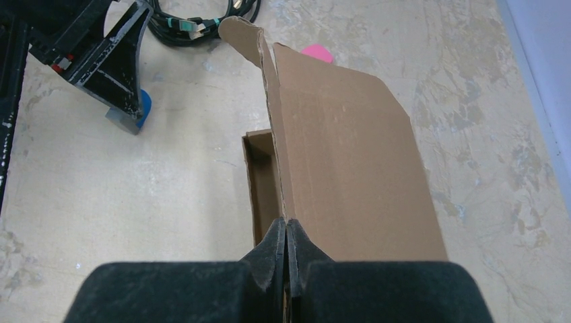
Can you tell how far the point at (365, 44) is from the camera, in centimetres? Estimated at 42.6 centimetres.
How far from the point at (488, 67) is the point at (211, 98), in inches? About 15.8 inches apart.
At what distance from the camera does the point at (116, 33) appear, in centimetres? 26.6 centimetres, roughly.
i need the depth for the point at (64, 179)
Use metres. Depth: 0.360 metres.
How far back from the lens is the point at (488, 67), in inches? The depth is 16.7 inches.
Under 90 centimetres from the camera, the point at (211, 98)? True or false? True
